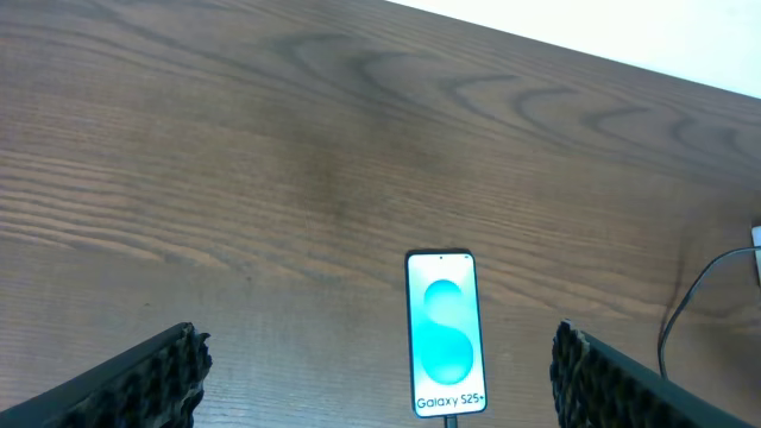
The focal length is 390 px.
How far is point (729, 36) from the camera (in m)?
0.48
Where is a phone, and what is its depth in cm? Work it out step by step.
Location: (447, 375)
Opposite edges: (409, 334), (480, 330)
Apparent size = √((480 − 409)² + (334 − 330)²) = 71 px
Real size ≈ 7.4 cm
Distance from the camera = focal length × real size / apparent size = 390 × 7.4 / 71 = 40.6 cm
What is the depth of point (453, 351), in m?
0.39
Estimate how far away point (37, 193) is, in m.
0.35
